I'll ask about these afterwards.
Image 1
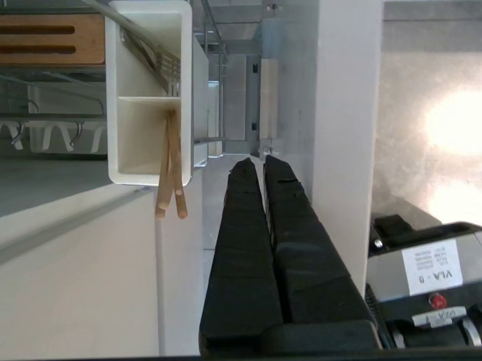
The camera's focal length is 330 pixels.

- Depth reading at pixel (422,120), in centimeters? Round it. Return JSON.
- {"value_cm": 80}
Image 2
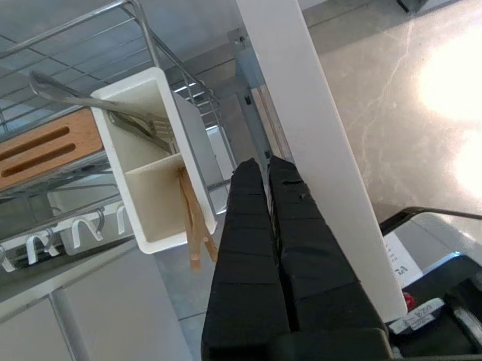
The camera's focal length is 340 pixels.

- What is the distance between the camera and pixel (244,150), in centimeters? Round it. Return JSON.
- {"value_cm": 88}
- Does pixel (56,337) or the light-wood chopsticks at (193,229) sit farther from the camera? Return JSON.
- {"value": "pixel (56,337)"}
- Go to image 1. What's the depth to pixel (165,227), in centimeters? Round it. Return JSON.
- {"value_cm": 51}
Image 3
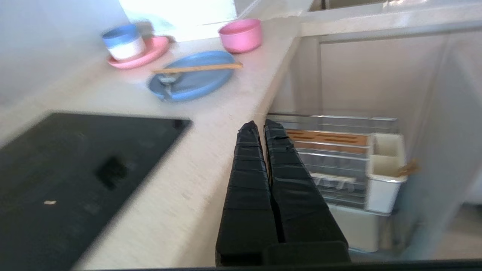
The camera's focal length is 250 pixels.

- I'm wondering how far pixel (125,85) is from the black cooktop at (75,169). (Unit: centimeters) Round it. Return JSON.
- {"value_cm": 32}
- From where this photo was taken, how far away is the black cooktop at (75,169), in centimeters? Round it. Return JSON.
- {"value_cm": 39}
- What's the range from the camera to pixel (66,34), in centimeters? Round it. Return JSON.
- {"value_cm": 76}
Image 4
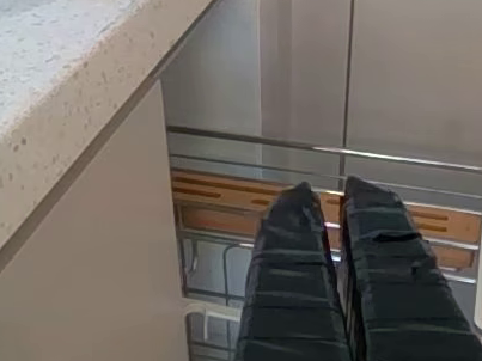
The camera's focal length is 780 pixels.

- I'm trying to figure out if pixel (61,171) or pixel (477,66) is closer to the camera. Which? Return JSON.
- {"value": "pixel (61,171)"}
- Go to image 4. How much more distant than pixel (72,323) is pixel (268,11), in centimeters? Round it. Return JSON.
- {"value_cm": 37}
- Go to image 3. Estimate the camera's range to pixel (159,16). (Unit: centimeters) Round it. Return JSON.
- {"value_cm": 83}
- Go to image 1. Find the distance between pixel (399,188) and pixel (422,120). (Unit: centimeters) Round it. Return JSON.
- {"value_cm": 17}
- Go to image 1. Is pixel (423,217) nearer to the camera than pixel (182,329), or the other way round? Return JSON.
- {"value": "pixel (182,329)"}
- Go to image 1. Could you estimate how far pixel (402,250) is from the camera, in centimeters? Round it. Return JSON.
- {"value_cm": 63}
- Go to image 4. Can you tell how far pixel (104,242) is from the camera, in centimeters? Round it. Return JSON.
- {"value_cm": 44}
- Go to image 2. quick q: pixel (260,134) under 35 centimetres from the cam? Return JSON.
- {"value": false}
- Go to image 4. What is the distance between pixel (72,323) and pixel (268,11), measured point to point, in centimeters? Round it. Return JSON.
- {"value_cm": 45}
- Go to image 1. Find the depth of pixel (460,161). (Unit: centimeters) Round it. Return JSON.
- {"value_cm": 81}
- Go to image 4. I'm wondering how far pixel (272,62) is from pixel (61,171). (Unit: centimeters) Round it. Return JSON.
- {"value_cm": 51}
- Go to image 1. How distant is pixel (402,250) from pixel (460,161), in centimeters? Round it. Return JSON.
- {"value_cm": 34}
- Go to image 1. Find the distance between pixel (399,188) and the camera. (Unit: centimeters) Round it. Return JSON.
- {"value_cm": 82}
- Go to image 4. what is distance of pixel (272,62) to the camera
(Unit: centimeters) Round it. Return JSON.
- {"value_cm": 81}
